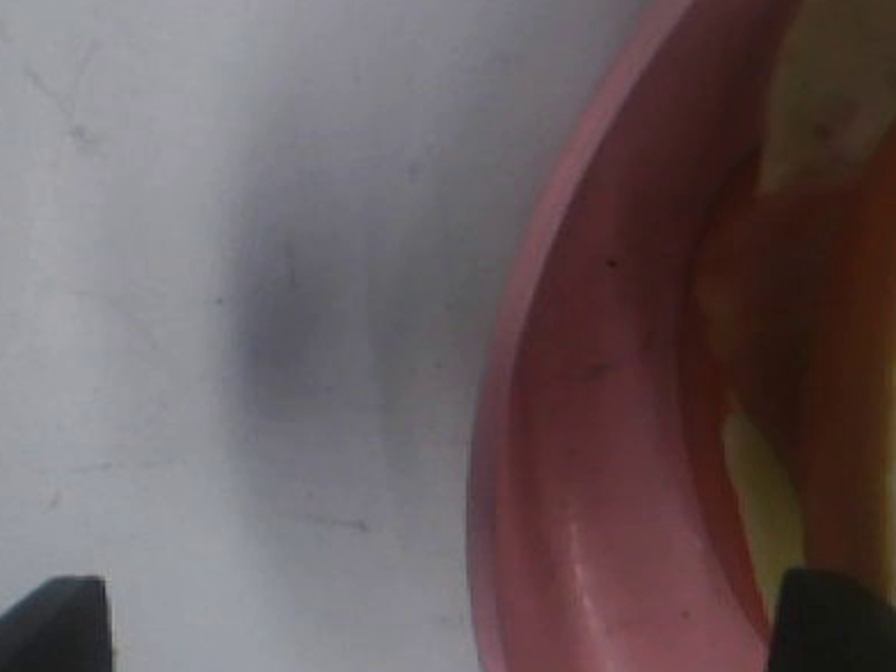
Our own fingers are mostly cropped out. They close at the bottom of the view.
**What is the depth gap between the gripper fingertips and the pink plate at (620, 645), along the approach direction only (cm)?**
4.7

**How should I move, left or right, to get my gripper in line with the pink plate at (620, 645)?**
right

